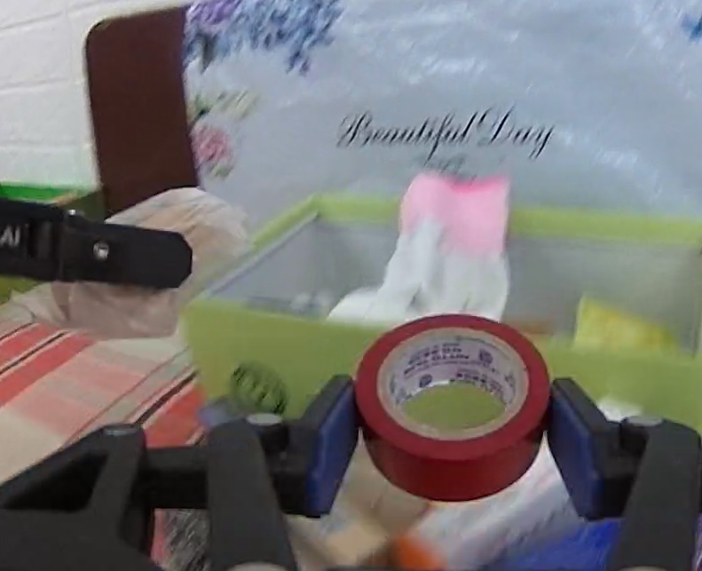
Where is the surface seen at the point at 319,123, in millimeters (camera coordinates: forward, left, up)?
(532, 28, 132)

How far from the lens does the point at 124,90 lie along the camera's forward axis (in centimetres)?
63.3

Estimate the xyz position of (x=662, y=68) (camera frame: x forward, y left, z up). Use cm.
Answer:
(39.3, -20.8, 14.6)

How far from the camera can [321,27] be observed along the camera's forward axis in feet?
1.638

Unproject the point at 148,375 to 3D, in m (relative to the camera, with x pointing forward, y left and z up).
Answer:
(0.450, 0.144, -0.064)

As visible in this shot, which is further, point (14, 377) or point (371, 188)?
point (371, 188)

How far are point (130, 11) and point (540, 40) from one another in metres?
0.425

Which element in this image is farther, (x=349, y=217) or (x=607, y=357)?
(x=349, y=217)

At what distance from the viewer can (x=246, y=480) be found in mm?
82

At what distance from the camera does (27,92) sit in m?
0.739

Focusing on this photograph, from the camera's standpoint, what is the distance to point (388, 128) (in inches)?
19.88

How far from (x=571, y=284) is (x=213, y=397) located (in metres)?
0.234

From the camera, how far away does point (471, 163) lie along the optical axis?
0.483 meters

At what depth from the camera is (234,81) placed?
554 millimetres

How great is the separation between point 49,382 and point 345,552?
1.007ft

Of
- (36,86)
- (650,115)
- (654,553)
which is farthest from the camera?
(36,86)

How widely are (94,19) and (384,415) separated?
670 millimetres

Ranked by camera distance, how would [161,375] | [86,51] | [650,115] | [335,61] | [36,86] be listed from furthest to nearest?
[36,86], [86,51], [335,61], [161,375], [650,115]

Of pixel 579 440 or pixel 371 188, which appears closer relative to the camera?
pixel 579 440

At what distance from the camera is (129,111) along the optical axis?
639 millimetres

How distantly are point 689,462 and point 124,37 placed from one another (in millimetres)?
661

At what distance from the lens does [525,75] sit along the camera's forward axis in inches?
17.33

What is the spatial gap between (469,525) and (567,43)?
34.5cm
